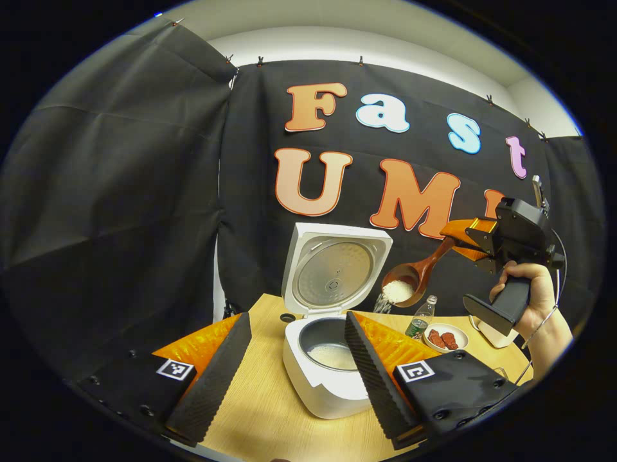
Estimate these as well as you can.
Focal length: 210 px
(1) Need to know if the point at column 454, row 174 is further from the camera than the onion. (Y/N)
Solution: Not visible
